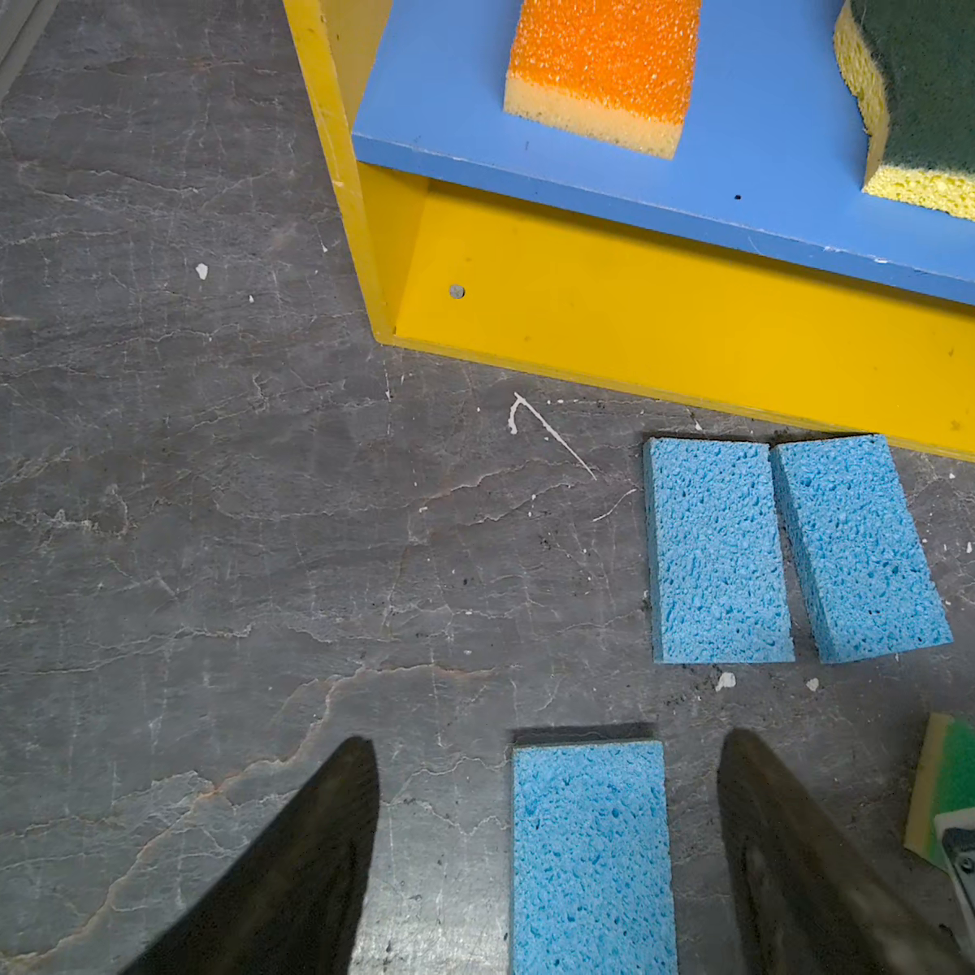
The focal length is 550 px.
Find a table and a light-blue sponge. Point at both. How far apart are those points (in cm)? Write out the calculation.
Table: pixel (110, 549), depth ~ 27.7 cm
Light-blue sponge: pixel (591, 851), depth ~ 25.5 cm
Gap across the image ~ 27.4 cm
Depth gap = 27.7 - 25.5 = 2.2 cm
Straight-line distance = sqrt(gap across the image**2 + depth gap**2) = sqrt(27.4**2 + 2.2**2) = 27.5 cm
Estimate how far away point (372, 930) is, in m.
0.245
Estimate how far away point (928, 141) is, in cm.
21.3
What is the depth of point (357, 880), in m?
0.087
